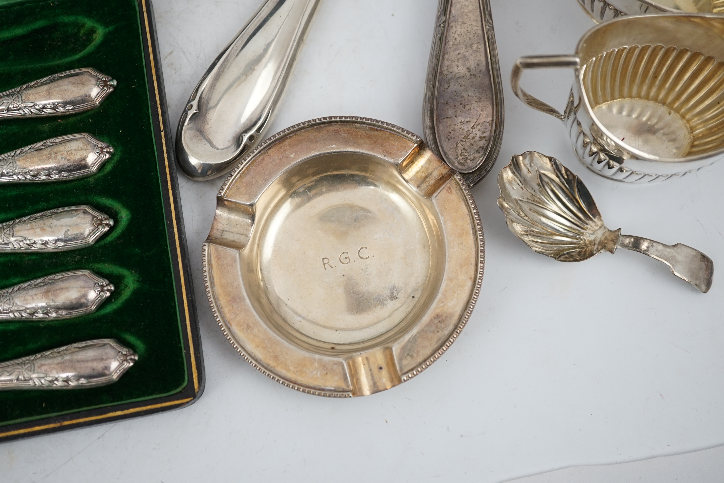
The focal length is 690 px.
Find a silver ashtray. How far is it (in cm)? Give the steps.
Position in the image: (342, 256)
Edge pixels: (242, 354), (440, 161)
Size in pixels = √((440 - 242)² + (354 - 161)²) = 277 px
Physical size ≈ 10.3 cm
Depth = focal length × physical size / size in pixels = 690 × 10.3 / 277 = 25.7 cm
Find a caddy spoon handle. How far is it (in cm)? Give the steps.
Position in the image: (675, 259)
Edge pixels: (620, 235), (713, 276)
Size in pixels = √((713 - 620)² + (276 - 235)²) = 102 px
Physical size ≈ 3.9 cm
Depth = focal length × physical size / size in pixels = 690 × 3.9 / 102 = 26.4 cm
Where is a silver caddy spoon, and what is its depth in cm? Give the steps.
Position in the image: (578, 219)
Edge pixels: (499, 182), (710, 282)
Size in pixels = √((710 - 499)² + (282 - 182)²) = 233 px
Physical size ≈ 8.9 cm
Depth = focal length × physical size / size in pixels = 690 × 8.9 / 233 = 26.4 cm
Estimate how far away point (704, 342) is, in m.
0.267
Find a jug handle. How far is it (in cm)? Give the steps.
Position in the image: (539, 65)
Edge pixels: (523, 100), (556, 55)
Size in pixels = √((556 - 523)² + (100 - 55)²) = 56 px
Physical size ≈ 1.9 cm
Depth = focal length × physical size / size in pixels = 690 × 1.9 / 56 = 23.4 cm
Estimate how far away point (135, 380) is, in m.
0.245
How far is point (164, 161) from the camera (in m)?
0.256
